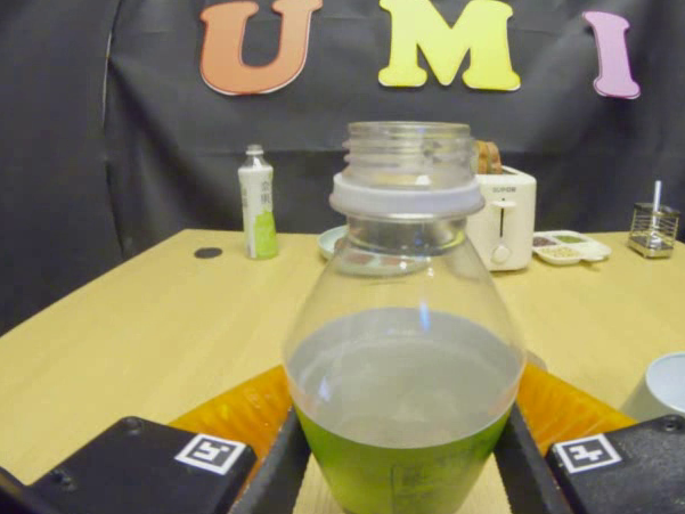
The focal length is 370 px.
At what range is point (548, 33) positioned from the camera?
0.65 meters

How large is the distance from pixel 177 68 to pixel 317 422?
95.2 centimetres

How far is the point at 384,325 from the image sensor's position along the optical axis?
84 mm

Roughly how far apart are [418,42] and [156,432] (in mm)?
908

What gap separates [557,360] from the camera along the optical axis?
294mm

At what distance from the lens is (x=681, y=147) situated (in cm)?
66.2

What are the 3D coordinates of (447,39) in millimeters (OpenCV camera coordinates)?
(228, -584, 693)

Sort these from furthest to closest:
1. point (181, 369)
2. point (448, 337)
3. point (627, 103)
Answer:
point (627, 103), point (181, 369), point (448, 337)

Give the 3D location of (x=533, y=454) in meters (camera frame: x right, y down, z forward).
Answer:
(0.044, 0.060, 0.071)

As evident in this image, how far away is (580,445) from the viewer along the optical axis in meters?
0.06

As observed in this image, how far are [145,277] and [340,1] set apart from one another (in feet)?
2.66

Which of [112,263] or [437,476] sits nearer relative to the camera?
[437,476]

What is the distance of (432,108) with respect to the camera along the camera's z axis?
74.2cm

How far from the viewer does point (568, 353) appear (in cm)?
30.0

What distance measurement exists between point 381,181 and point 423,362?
49 millimetres

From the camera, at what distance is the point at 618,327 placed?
12.83 inches

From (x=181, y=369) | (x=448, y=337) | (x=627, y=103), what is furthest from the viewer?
(x=627, y=103)

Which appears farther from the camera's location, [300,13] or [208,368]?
[300,13]

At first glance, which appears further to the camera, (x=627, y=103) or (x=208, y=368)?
(x=627, y=103)

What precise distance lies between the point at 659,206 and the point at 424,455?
76.3cm

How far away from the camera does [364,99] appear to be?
2.454 feet

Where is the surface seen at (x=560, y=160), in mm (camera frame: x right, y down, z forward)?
(520, -259, 743)

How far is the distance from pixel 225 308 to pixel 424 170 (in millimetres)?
398
